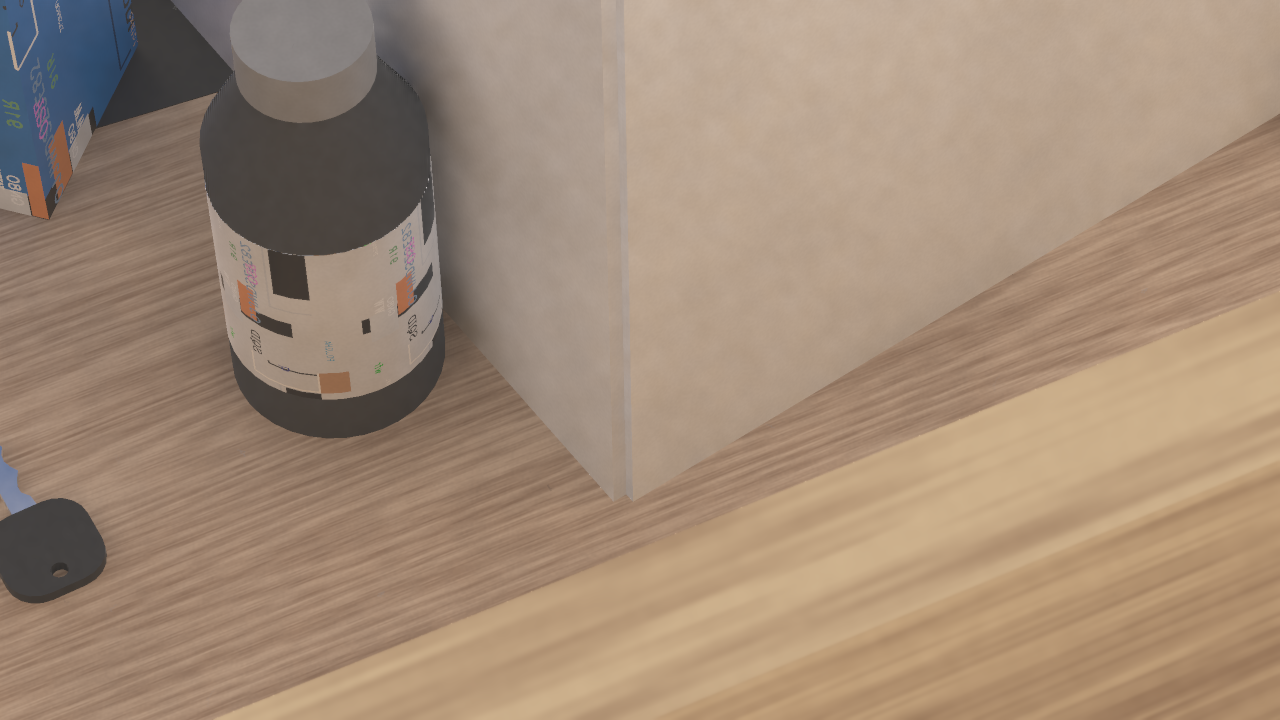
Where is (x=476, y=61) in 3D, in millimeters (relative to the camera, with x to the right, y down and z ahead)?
(-34, -62, 836)

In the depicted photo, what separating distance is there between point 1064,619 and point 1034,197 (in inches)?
19.06

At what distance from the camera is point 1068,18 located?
0.873 meters

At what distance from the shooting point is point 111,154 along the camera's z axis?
961 millimetres

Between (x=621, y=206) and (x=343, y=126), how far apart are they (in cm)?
6.5

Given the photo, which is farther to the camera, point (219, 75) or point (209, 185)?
point (219, 75)

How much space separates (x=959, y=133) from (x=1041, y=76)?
0.023 meters

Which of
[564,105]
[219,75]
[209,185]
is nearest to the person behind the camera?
[564,105]

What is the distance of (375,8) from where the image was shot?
871 mm

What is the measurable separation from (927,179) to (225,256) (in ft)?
0.509

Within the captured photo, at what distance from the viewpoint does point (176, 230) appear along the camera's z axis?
94.7cm

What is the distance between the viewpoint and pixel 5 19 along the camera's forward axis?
892mm

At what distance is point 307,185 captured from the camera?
844mm

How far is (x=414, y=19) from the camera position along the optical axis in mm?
855

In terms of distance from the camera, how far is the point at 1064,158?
91.5 cm

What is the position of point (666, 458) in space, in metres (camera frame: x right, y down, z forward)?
(0.006, 0.022, 0.895)

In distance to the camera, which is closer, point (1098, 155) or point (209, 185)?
point (209, 185)

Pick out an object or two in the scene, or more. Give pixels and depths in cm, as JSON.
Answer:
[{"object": "key", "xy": [45, 543], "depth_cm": 89.0}]
